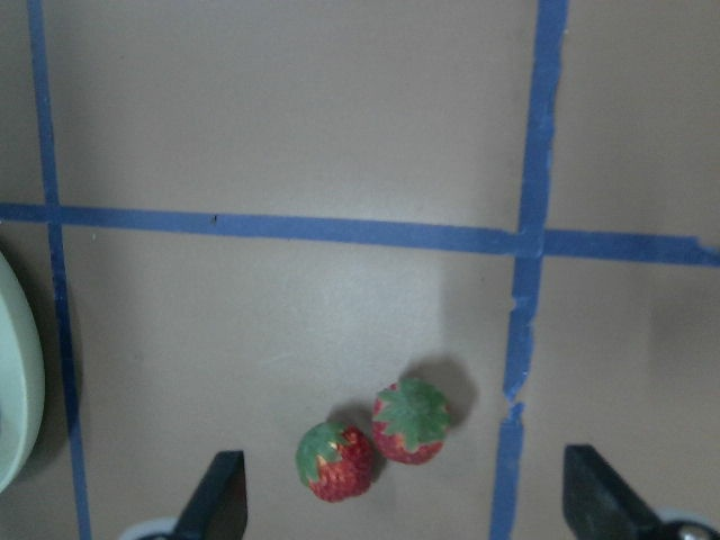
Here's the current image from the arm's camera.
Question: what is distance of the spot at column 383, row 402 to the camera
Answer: 8.0 in

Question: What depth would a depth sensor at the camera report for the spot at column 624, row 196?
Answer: 7.1 in

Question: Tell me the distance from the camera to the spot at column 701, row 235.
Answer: 6.9 in

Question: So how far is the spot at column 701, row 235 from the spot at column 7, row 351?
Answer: 13.2 in

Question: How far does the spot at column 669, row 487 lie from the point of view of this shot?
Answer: 7.6 in

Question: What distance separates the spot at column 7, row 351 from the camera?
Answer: 11.3 in

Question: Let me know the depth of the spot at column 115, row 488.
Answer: 11.6 in

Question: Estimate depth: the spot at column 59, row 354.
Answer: 11.3 in

